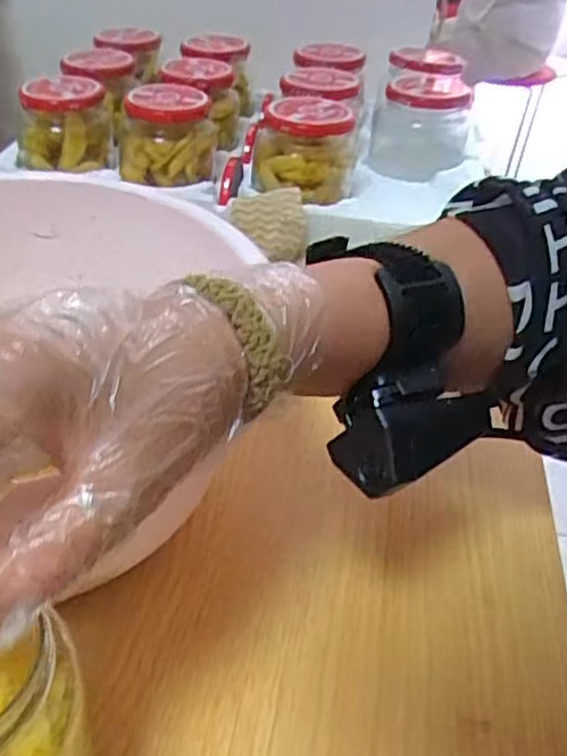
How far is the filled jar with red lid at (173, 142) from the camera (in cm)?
58.2
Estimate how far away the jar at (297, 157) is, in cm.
56.7
